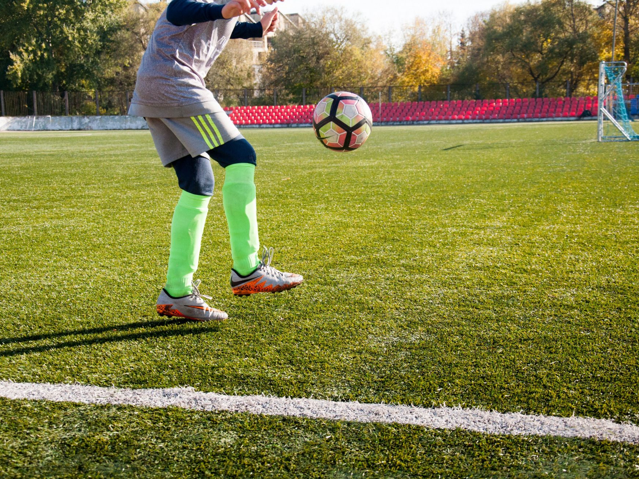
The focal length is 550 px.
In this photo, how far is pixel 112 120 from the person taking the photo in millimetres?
41289

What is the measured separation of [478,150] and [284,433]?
44.4 ft

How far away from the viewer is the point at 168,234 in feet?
16.7

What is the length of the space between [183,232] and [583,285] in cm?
247

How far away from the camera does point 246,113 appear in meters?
45.9

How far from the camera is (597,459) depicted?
67.6 inches

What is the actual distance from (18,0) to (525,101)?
146ft

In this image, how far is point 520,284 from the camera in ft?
11.6

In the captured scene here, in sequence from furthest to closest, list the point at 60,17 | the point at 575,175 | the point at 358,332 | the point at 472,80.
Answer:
the point at 472,80 → the point at 60,17 → the point at 575,175 → the point at 358,332

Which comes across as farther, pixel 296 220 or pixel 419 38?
pixel 419 38

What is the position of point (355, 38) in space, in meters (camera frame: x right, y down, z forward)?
(3.90, -21.79, 59.38)

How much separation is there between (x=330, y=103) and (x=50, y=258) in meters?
2.55

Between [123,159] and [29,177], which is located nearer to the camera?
[29,177]

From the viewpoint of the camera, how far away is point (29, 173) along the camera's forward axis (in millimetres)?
10302

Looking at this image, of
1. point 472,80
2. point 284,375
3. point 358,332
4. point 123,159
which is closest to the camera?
point 284,375

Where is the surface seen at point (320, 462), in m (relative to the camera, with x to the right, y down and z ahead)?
(0.00, 0.70, 1.71)

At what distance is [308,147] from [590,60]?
148 feet

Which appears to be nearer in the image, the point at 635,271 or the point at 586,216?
the point at 635,271

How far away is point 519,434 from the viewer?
6.08 feet

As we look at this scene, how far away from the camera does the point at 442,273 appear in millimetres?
3772

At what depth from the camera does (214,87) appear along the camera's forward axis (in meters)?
55.3

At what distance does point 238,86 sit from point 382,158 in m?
47.7

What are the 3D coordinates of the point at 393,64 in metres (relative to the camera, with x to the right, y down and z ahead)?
(8.65, -20.34, 63.91)
